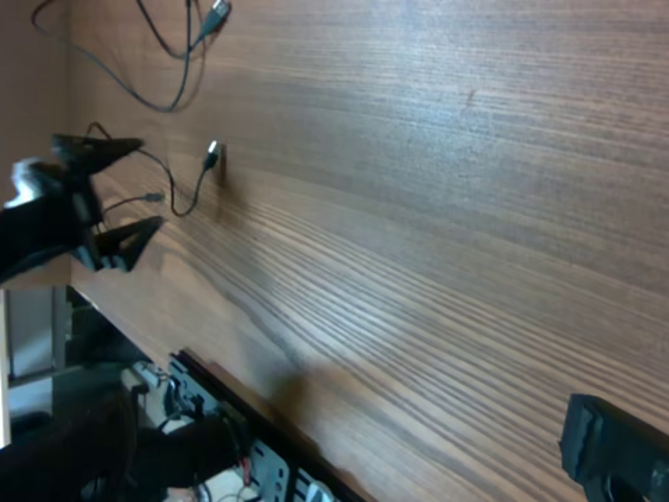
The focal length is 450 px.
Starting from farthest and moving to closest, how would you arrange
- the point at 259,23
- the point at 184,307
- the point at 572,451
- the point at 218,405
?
the point at 184,307 > the point at 218,405 > the point at 259,23 > the point at 572,451

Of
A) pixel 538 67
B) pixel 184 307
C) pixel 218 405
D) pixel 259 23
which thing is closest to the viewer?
pixel 538 67

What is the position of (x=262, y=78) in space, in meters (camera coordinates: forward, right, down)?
(0.444, -0.069, -0.168)

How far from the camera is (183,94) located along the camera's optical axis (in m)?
0.540

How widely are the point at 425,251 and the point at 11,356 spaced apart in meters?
2.490

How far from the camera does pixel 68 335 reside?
230.5 cm

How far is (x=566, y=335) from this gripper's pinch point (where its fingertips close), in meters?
0.233

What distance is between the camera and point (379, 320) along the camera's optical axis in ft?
1.240

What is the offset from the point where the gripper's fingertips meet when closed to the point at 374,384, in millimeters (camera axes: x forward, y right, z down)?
(295, 30, 80)

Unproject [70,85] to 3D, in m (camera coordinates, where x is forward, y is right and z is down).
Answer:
(0.763, -0.436, -0.273)

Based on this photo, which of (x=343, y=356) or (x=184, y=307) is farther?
(x=184, y=307)

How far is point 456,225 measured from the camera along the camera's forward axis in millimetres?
321

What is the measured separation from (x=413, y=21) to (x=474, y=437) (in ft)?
1.015

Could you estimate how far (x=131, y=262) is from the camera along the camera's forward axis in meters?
0.488

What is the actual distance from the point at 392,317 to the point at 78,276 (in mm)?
696

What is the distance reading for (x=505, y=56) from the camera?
0.285 m

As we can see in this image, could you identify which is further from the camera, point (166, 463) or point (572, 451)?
point (166, 463)

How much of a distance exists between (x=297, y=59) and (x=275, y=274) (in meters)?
0.206

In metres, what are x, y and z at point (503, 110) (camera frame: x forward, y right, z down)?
(0.289, 0.111, -0.091)

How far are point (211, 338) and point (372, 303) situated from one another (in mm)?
262

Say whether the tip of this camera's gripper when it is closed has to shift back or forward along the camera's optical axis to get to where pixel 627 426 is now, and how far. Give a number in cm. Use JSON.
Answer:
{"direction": "back", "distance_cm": 2.0}

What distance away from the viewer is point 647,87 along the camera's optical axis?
235 mm

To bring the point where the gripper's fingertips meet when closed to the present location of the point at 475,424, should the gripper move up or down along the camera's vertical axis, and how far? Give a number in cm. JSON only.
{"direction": "down", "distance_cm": 9.3}

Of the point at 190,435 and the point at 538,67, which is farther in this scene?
the point at 190,435

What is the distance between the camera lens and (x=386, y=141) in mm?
354

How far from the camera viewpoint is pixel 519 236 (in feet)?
0.956

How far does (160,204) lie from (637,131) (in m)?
0.538
